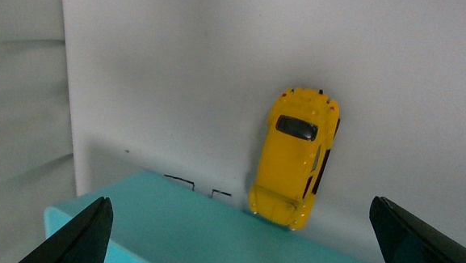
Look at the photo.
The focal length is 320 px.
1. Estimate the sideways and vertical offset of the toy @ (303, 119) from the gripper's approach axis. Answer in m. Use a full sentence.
In the end effector's frame, pointing the fingers straight at the toy @ (303, 119) calls for a shift of 0.053 m right and 0.028 m down.
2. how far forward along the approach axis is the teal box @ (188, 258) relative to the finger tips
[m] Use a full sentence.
Projected onto the approach axis, the distance from the fingertips to the teal box @ (188, 258) comes to 0.064 m.
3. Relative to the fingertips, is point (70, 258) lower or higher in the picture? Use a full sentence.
In the picture, point (70, 258) appears lower than the fingertips.
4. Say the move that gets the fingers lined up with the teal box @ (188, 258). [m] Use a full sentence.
For a straight-on approach to the teal box @ (188, 258), shift the end effector 0.021 m left and 0.108 m down.
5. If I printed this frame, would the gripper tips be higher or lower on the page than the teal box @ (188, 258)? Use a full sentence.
In the frame, the gripper tips appear higher than the teal box @ (188, 258).
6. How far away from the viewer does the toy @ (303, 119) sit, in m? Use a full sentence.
The toy @ (303, 119) is at a depth of 0.208 m.
